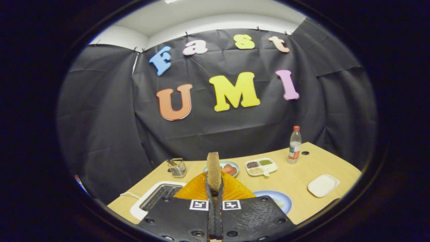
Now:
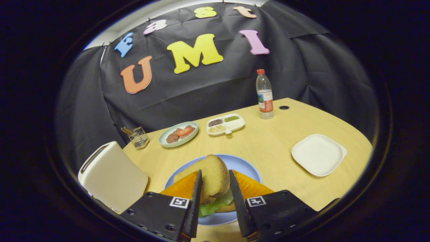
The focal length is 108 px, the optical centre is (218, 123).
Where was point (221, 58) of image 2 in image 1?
[258, 102]
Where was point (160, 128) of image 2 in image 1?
[193, 159]
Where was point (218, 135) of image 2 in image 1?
[257, 175]
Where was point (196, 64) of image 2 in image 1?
[236, 105]
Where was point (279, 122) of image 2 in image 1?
[301, 166]
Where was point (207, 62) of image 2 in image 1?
[245, 104]
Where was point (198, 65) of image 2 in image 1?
[238, 106]
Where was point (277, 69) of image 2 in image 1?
[302, 113]
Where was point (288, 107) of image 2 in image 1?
[308, 153]
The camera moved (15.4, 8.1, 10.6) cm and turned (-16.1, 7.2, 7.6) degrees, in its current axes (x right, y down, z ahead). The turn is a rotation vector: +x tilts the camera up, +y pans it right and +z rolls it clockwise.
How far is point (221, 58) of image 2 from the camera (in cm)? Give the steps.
Same point in image 1: (258, 102)
Lens distortion: too large to triangulate
Estimated depth ≈ 62.6 cm
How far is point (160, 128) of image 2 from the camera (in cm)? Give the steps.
Same point in image 1: (193, 159)
Lens distortion: too large to triangulate
Estimated depth ≈ 75.4 cm
